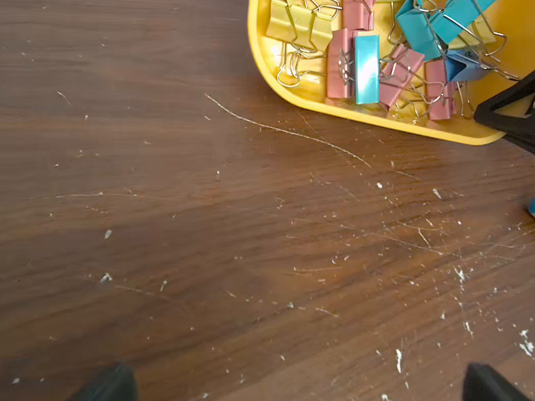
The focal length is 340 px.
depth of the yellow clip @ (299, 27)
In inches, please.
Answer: 10.4 inches
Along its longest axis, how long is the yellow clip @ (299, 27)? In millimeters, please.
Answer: 52 millimeters
